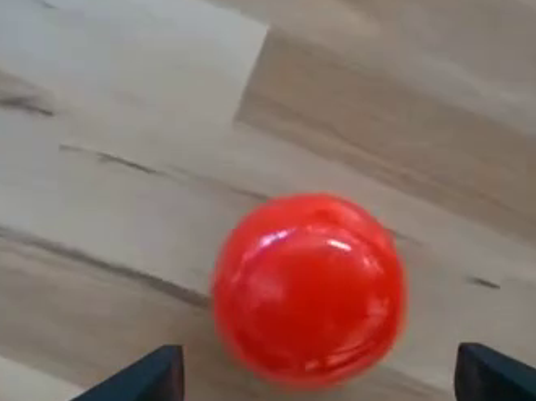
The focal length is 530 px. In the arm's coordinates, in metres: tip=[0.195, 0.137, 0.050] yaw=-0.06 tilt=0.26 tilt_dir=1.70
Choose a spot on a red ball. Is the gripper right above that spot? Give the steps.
Red ball: at (307, 281)
Where the gripper would land: (320, 334)
Offset right in the image ~ -0.004 m
Offset up in the image ~ 0.015 m
Image right, in the arm's axes = (cos(yaw), sin(yaw)) = (cos(-0.06), sin(-0.06)) = (0.998, -0.060)
Image up, in the arm's axes = (-sin(yaw), cos(yaw)) = (0.060, 0.998)
Move = offset right * image right + offset up * image up = -0.004 * (0.998, -0.060) + 0.015 * (0.060, 0.998) = (-0.003, 0.015) m
Goal = tip + move = (0.195, 0.137) + (-0.003, 0.015) = (0.192, 0.152) m
Distance to move = sqrt((-0.003)**2 + 0.015**2) = 0.015 m
Lined up (within 0.02 m)? 0.015 < 0.02, so yes
